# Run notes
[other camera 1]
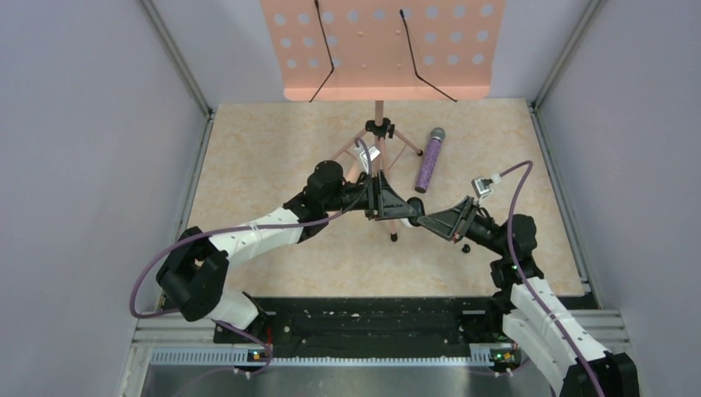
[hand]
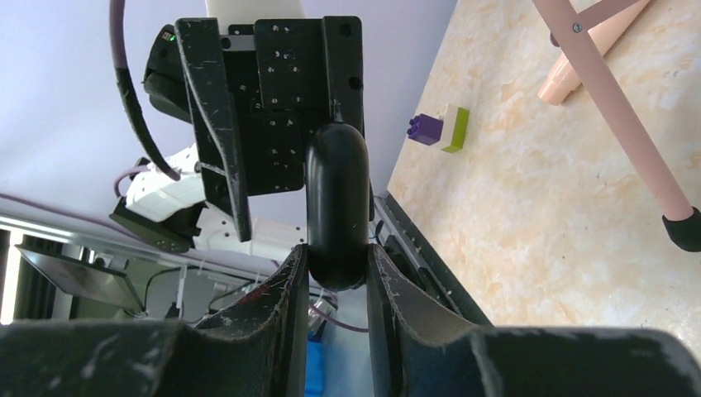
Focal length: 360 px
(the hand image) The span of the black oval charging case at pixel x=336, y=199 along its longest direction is 62 mm.
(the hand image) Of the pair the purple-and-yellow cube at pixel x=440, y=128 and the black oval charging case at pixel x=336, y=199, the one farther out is the purple-and-yellow cube.
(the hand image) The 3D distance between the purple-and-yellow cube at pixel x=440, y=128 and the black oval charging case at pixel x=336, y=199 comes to 447 mm.
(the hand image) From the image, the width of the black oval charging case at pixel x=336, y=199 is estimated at 23 mm.
